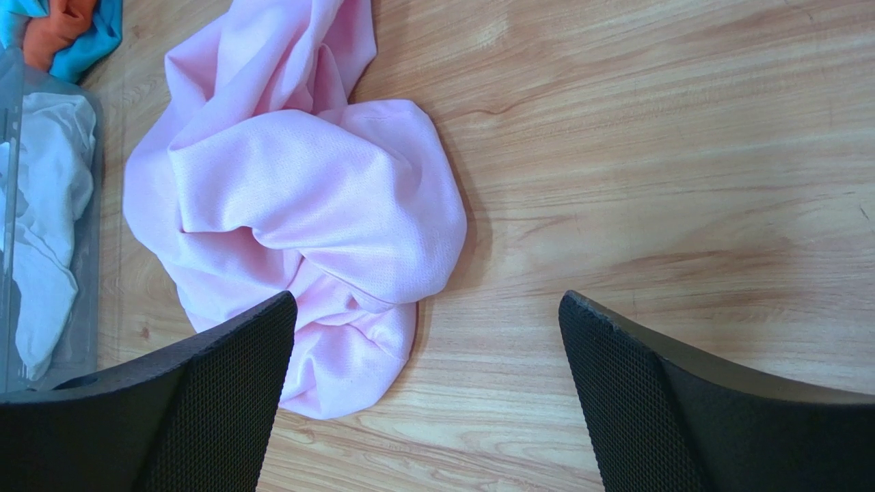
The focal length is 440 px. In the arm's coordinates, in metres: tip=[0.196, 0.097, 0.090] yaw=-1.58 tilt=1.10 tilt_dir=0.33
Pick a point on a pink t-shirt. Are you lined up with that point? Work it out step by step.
Pink t-shirt: at (307, 206)
Going straight down, the gripper lands at: (526, 294)
Offset right in the image ≈ -0.094 m
Offset up in the image ≈ 0.047 m
Image right, in the arm's axes = (cos(yaw), sin(yaw)) = (cos(-1.58), sin(-1.58)) = (-0.009, -1.000)
Image up, in the arm's axes = (-sin(yaw), cos(yaw)) = (1.000, -0.009)
Move = offset right × image right + offset up × image up = -0.094 × (-0.009, -1.000) + 0.047 × (1.000, -0.009) = (0.048, 0.094) m
Target = tip + move = (0.196, 0.097) + (0.048, 0.094) = (0.244, 0.191) m
Distance to move = √(0.048² + 0.094²) = 0.106 m
Lined up (within 0.02 m)? 0.106 ≥ 0.02, so no
